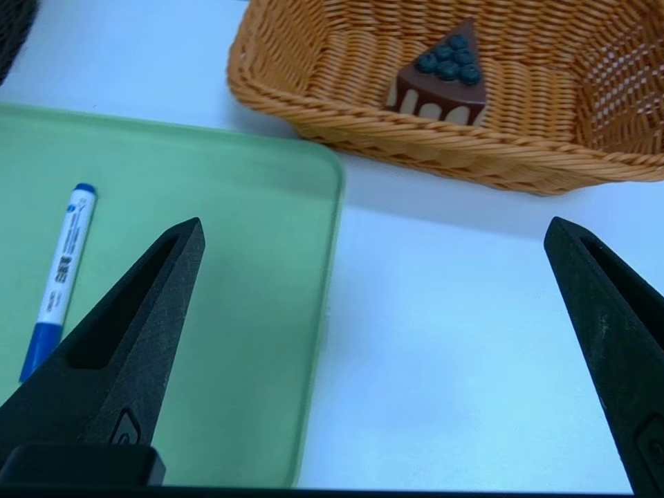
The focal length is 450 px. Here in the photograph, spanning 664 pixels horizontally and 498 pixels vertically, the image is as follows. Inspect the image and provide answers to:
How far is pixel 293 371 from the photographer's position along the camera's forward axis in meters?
0.299

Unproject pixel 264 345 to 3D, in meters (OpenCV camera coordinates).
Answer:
(-0.046, 0.066, 0.306)

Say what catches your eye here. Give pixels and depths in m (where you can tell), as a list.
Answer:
- orange-tan basket (441, 149)
- blue-capped marker (61, 277): 0.308 m
- cake slice (441, 79): 0.323 m

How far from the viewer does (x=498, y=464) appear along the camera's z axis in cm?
27.7

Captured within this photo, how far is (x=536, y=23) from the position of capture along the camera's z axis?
37.0cm

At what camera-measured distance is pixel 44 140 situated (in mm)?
372

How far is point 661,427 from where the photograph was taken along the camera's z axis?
0.072m

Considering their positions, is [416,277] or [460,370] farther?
[416,277]

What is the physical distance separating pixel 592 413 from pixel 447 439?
9.8 centimetres

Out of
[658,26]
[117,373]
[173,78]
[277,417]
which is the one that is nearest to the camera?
[117,373]

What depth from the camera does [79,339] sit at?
0.078m

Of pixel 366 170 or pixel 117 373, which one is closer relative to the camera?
pixel 117 373

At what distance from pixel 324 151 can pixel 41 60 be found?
287 mm

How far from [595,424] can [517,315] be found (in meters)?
0.083

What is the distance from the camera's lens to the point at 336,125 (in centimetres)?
28.0

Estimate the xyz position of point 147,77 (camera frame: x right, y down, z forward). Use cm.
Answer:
(-16.7, -15.6, 40.8)

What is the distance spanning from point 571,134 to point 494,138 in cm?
13.5

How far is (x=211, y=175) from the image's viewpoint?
0.360 meters
